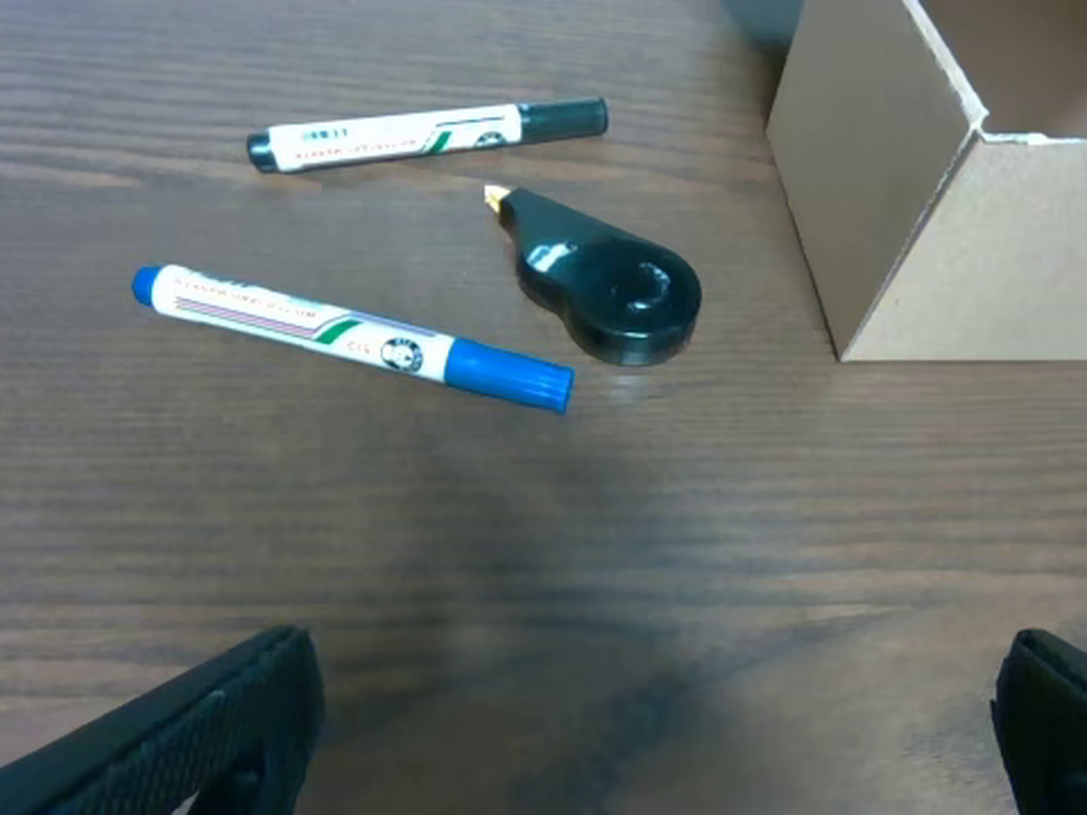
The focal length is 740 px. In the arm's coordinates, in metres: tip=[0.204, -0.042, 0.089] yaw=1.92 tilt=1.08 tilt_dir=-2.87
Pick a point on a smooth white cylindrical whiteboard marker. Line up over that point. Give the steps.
Smooth white cylindrical whiteboard marker: pixel (293, 148)
Going straight down, the gripper lands at: (582, 790)
Error right in the picture ≈ -0.121 m
Error up in the picture ≈ 0.205 m
Picture right, in the arm's axes = (cos(yaw), sin(yaw)) = (cos(1.92), sin(1.92)) = (-0.342, 0.940)
Picture up, in the arm's axes = (-sin(yaw), cos(yaw)) = (-0.940, -0.342)
Move = error right × picture right + error up × picture up = -0.121 × (-0.342, 0.940) + 0.205 × (-0.940, -0.342) = (-0.151, -0.184) m
Goal = tip + move = (0.204, -0.042) + (-0.151, -0.184) = (0.053, -0.226) m
Distance to move = √((-0.151)² + (-0.184)²) = 0.238 m
Lined up before the move (within 0.02 m)? 0.238 ≥ 0.02, so no
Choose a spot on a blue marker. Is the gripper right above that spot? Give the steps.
Blue marker: pixel (327, 329)
Going straight down, the gripper lands at: (582, 790)
Error right in the picture ≈ -0.087 m
Error up in the picture ≈ 0.122 m
Picture right, in the arm's axes = (cos(yaw), sin(yaw)) = (cos(1.92), sin(1.92)) = (-0.342, 0.940)
Picture up, in the arm's axes = (-sin(yaw), cos(yaw)) = (-0.940, -0.342)
Move = error right × picture right + error up × picture up = -0.087 × (-0.342, 0.940) + 0.122 × (-0.940, -0.342) = (-0.085, -0.124) m
Goal = tip + move = (0.204, -0.042) + (-0.085, -0.124) = (0.119, -0.166) m
Distance to move = √((-0.085)² + (-0.124)²) = 0.150 m
Lined up (within 0.02 m)? 0.150 ≥ 0.02, so no
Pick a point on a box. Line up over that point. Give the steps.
Box: pixel (1079, 168)
Going straight down, the gripper lands at: (582, 790)
Error right in the picture ≈ 0.116 m
Error up in the picture ≈ 0.138 m
Picture right, in the arm's axes = (cos(yaw), sin(yaw)) = (cos(1.92), sin(1.92)) = (-0.342, 0.940)
Picture up, in the arm's axes = (-sin(yaw), cos(yaw)) = (-0.940, -0.342)
Move = error right × picture right + error up × picture up = 0.116 × (-0.342, 0.940) + 0.138 × (-0.940, -0.342) = (-0.169, 0.062) m
Goal = tip + move = (0.204, -0.042) + (-0.169, 0.062) = (0.035, 0.020) m
Distance to move = √((-0.169)² + 0.062²) = 0.180 m
Lined up before the move (within 0.02 m)? 0.180 ≥ 0.02, so no
